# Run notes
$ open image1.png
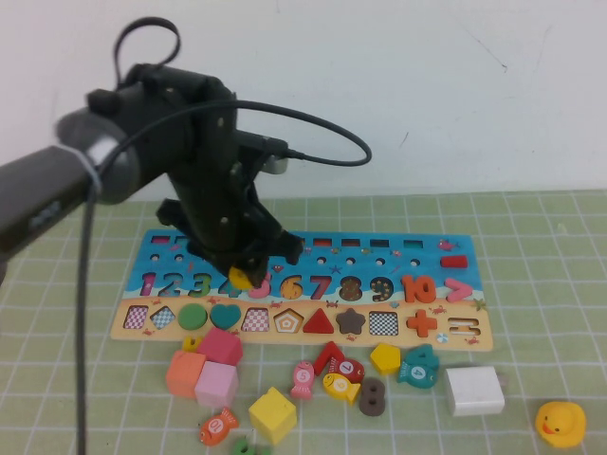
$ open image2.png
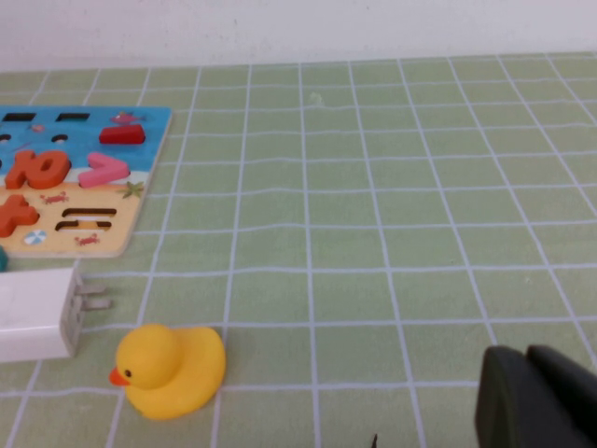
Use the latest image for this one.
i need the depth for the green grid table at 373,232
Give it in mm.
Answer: 402
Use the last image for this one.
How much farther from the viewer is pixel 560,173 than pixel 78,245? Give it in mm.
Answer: 65
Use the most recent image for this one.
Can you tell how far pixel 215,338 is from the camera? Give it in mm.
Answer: 310
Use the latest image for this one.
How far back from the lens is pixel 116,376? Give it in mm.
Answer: 296
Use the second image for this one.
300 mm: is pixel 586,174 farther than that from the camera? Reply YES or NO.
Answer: YES
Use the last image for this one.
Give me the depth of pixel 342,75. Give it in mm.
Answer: 566
